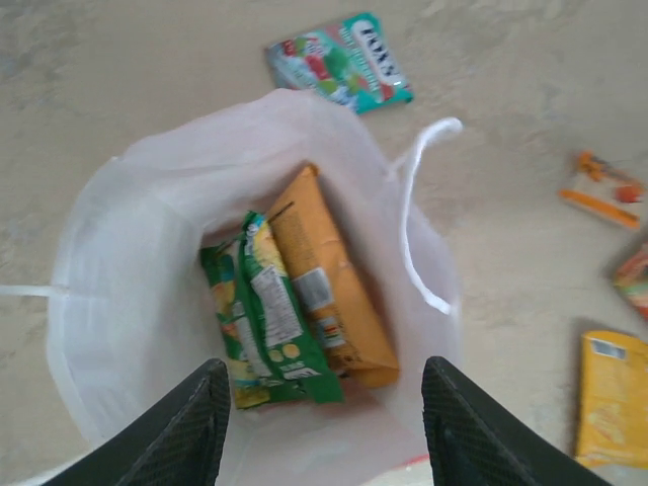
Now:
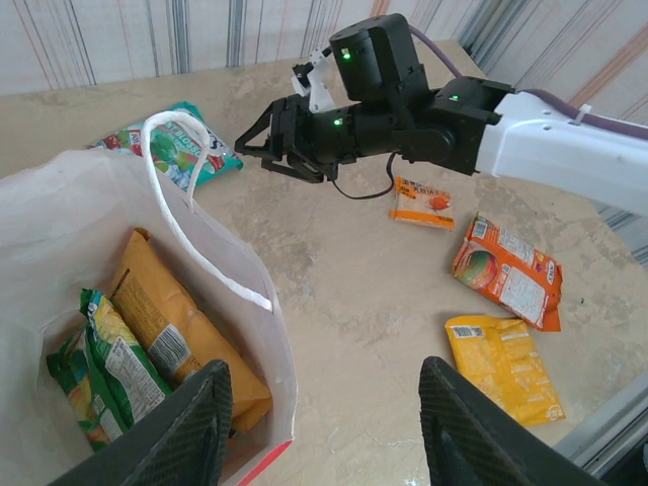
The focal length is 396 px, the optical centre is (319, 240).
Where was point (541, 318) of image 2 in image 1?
out of view
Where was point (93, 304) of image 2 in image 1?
[254, 225]
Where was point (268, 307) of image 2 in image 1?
[443, 309]
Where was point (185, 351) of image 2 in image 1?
[328, 297]
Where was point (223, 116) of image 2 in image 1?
[404, 36]
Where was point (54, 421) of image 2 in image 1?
[199, 307]
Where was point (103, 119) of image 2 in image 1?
[283, 20]
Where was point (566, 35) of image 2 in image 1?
out of view
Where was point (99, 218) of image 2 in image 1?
[283, 151]
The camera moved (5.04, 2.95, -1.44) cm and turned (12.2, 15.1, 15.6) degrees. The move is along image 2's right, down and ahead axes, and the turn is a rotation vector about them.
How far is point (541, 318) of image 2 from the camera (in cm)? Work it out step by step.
Same point in image 1: out of view, so can't triangulate
Depth by eye ~ 54.4 cm
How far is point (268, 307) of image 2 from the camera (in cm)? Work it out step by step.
Same point in image 1: (443, 309)
Lens distortion: small
Without the rotation = (443, 309) rotated by (-12.2, -15.1, -15.6) degrees = (364, 371)
Parallax in x = 364 - 268 = 96 px
Pixels from centre = 364 - 319 = 45 px
Depth = (focal length * move right - pixels from centre * move ahead) / parallax = (396 * 5.04 - 45 * (-1.44)) / 96 = (1995.84 - (-64.8)) / 96 = 2060.64 / 96 = 21.5 cm
